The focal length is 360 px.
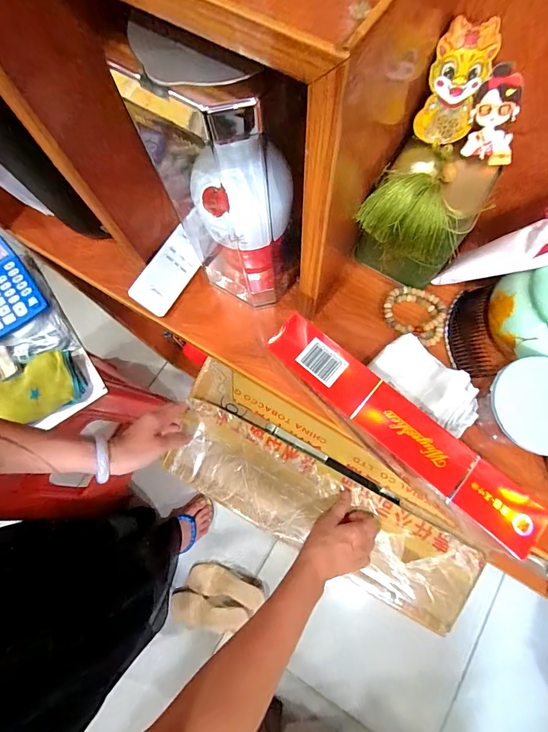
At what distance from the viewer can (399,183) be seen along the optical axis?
329 mm

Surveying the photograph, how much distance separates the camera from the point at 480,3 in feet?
0.84

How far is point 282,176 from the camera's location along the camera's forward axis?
318 mm

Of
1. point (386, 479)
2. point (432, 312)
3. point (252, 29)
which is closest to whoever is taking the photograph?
point (252, 29)

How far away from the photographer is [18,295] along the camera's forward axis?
0.59m

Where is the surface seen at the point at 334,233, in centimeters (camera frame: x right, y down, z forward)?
(7.5, -16.2, 43.9)

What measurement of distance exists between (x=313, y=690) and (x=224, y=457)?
0.80m

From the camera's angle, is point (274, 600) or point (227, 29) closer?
point (227, 29)

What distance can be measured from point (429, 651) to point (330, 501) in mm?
685

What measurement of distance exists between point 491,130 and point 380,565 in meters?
0.51

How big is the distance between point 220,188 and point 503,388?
0.32 meters

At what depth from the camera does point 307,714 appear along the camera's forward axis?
3.052 feet

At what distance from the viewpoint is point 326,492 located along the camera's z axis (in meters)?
0.51

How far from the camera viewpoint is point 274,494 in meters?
0.52

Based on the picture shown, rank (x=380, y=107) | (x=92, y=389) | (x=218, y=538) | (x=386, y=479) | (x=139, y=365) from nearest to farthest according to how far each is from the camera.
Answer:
(x=380, y=107)
(x=386, y=479)
(x=92, y=389)
(x=218, y=538)
(x=139, y=365)

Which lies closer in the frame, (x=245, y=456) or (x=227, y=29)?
(x=227, y=29)

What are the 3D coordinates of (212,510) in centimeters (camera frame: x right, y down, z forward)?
(-17.1, 40.7, 103.2)

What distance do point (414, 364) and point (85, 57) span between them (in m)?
0.39

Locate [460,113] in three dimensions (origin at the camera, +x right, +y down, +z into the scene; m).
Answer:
(0.165, -0.223, 0.309)

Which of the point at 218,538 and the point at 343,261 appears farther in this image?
the point at 218,538

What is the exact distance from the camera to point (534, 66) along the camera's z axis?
0.911ft

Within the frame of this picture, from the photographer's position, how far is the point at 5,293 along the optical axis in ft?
1.92

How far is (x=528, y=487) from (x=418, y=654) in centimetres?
75.5
